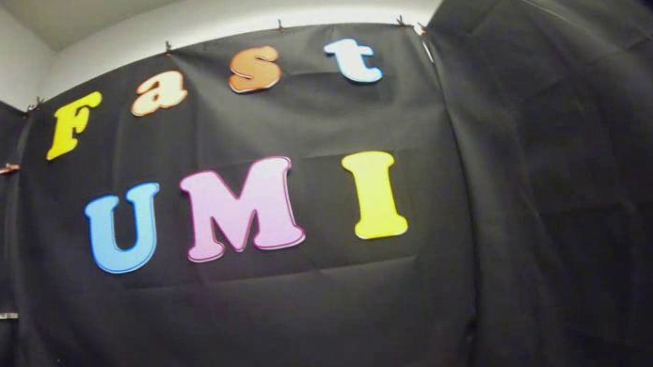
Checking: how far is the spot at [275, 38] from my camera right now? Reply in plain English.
Estimated at 1299 millimeters.
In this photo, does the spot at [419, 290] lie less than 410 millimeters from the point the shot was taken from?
No
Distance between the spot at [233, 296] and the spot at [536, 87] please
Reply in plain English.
About 1095 millimeters.
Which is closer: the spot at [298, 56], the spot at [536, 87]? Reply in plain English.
The spot at [536, 87] sits closer.
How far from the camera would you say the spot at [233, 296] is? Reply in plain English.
Roughly 775 millimeters from the viewpoint.
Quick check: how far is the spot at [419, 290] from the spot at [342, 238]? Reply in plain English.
I'd say 281 millimeters.
